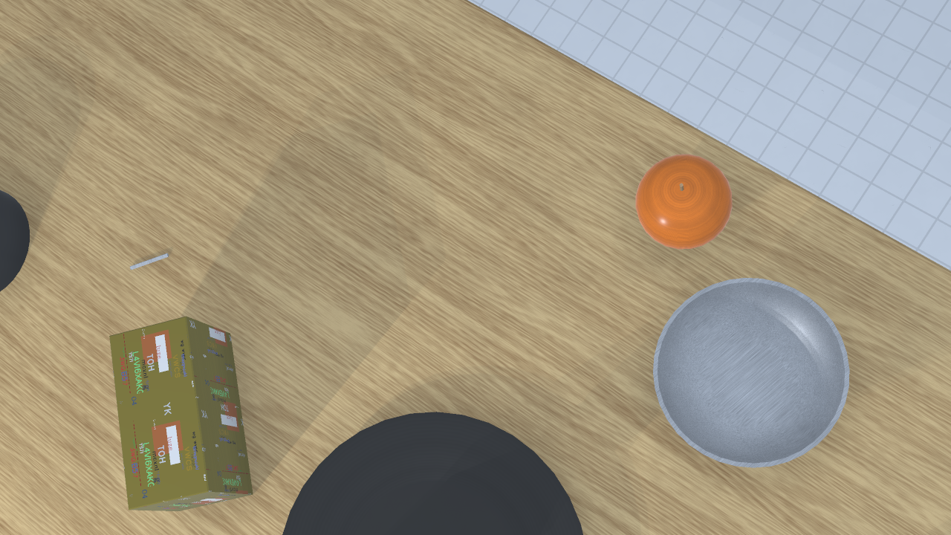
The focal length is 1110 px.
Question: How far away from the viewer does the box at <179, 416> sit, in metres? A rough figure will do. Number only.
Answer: 0.80

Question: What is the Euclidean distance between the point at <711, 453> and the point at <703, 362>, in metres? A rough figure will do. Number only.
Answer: 0.08

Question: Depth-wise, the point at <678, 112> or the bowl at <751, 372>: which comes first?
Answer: bowl at <751, 372>

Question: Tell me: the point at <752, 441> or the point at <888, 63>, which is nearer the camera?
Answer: point at <752, 441>

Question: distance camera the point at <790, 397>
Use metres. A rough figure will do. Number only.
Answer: 0.79

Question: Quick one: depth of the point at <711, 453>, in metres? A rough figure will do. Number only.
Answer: 0.75

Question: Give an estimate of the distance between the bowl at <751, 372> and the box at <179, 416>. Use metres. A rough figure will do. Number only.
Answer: 0.42

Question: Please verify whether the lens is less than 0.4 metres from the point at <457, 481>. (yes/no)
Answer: No

